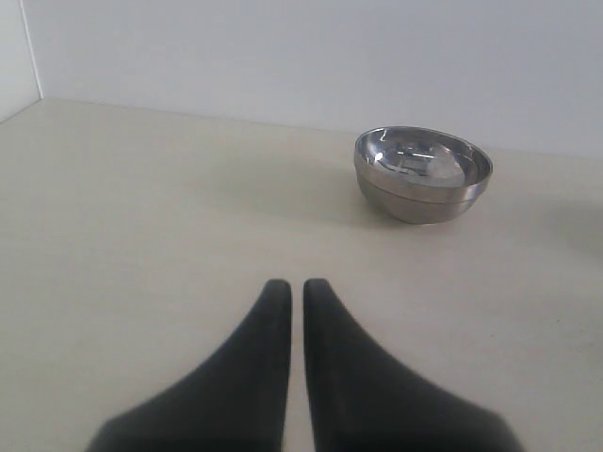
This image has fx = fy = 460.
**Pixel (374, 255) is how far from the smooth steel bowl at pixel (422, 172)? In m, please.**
approx. 0.123 m

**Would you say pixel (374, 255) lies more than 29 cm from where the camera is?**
yes

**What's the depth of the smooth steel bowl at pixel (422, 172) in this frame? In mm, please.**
approx. 507 mm

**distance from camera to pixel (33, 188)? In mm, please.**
approx. 482 mm

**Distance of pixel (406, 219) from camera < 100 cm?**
yes

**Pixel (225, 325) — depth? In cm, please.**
approx. 35.2 cm

